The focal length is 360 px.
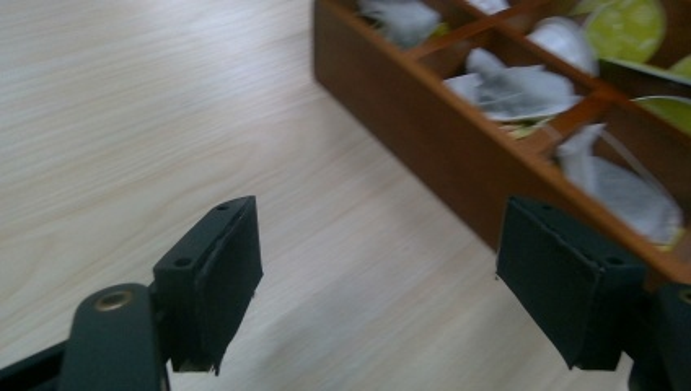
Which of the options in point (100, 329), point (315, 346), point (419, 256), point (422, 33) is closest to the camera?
point (100, 329)

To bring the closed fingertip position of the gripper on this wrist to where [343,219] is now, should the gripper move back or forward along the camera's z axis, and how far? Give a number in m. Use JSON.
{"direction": "forward", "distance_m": 0.055}

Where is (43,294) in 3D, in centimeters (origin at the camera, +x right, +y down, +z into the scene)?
(-12.1, 3.9, 14.1)

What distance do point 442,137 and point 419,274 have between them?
0.06m

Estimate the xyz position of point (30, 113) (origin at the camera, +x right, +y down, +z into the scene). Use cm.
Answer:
(-17.1, -4.5, 19.0)

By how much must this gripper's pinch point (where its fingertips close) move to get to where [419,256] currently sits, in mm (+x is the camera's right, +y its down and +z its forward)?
(24, 20, 47)

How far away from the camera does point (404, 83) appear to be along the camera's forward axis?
6.21 inches

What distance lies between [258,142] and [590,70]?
17.3cm

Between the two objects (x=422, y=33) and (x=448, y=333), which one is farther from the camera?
(x=422, y=33)

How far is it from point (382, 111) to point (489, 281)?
96 millimetres

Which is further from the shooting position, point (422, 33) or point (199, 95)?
point (199, 95)

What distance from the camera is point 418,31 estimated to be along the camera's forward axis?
0.595ft

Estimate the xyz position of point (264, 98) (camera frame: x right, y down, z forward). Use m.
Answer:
(-0.048, -0.058, 0.210)

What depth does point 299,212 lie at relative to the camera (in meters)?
0.17

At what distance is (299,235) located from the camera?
163 mm

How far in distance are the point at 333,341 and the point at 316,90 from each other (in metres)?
0.15

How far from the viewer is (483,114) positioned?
138mm

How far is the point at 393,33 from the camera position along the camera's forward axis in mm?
179

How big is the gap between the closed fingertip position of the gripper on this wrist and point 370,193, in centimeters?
6.5

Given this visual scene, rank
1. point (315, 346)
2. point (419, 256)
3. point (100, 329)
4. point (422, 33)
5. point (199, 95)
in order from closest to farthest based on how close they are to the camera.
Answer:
point (100, 329) < point (315, 346) < point (419, 256) < point (422, 33) < point (199, 95)

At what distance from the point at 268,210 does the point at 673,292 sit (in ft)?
0.47

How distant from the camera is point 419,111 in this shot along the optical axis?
6.24 inches

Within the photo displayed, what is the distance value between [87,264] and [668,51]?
34.5cm

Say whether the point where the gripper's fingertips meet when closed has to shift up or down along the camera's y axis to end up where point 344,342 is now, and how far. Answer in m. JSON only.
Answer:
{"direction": "down", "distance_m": 0.050}

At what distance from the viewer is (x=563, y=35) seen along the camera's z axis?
0.18 metres

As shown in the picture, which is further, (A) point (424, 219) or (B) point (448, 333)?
(A) point (424, 219)

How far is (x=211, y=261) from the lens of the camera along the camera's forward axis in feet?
0.23
